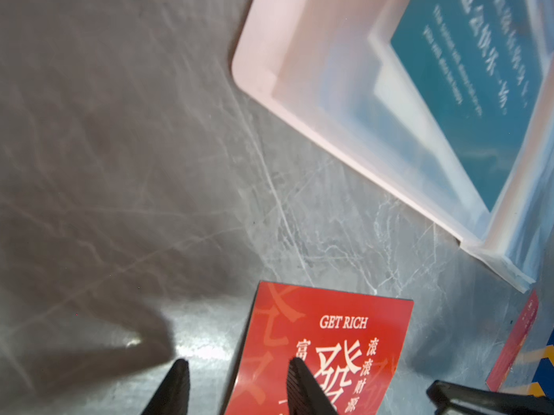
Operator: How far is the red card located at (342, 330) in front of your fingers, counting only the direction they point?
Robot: I'd say 4.8 cm.
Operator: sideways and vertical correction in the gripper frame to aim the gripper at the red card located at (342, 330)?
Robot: Go 5.9 cm right and 3.4 cm down.
